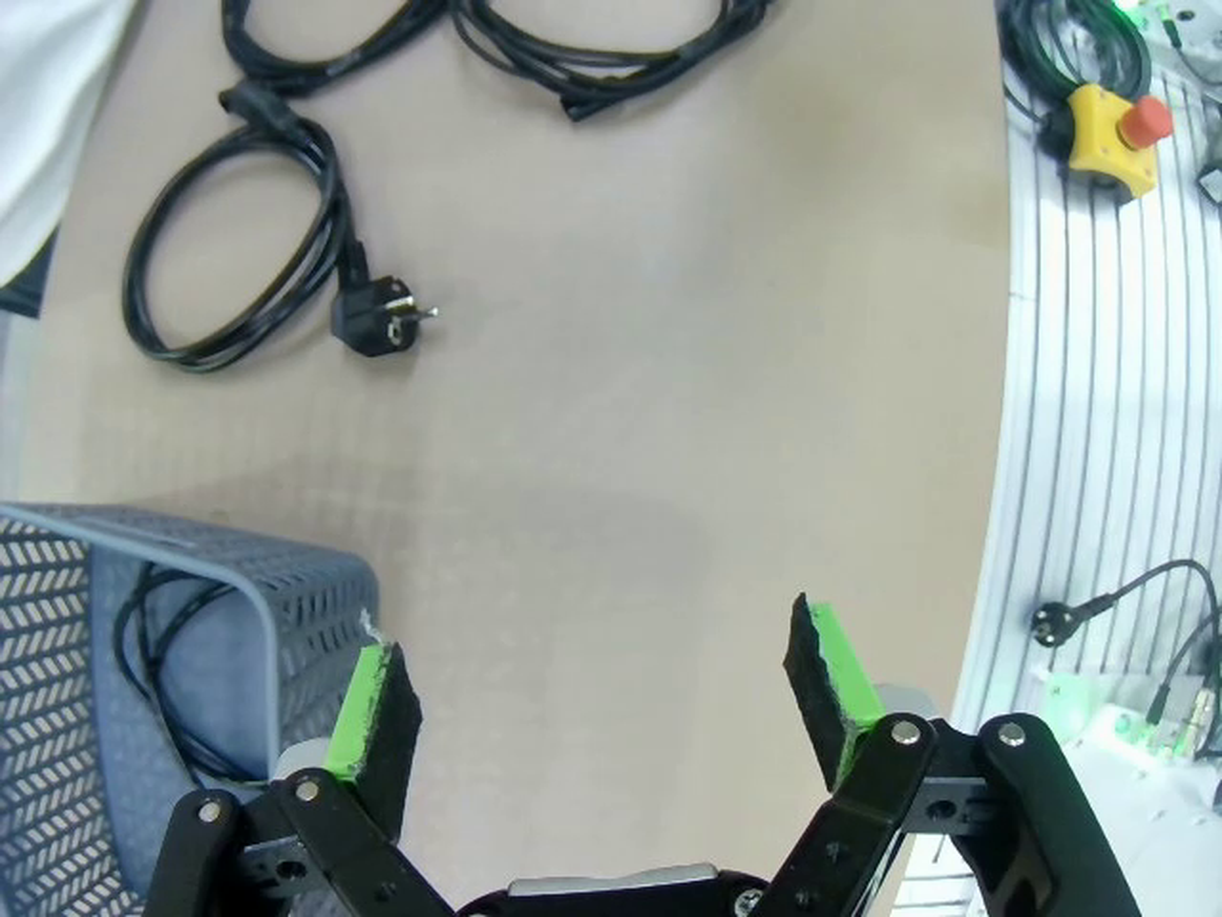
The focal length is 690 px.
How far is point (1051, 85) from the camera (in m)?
0.446
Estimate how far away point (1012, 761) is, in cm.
8.2
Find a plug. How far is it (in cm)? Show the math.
Location: (375, 316)
Edges: (349, 348), (404, 283)
Size in pixels = sqrt((404 - 349)**2 + (348 - 283)**2) = 85 px
Actual size ~ 4.0 cm
Distance = focal length * actual size / size in pixels = 690 * 4.0 / 85 = 32.5 cm
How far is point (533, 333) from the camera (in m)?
0.334
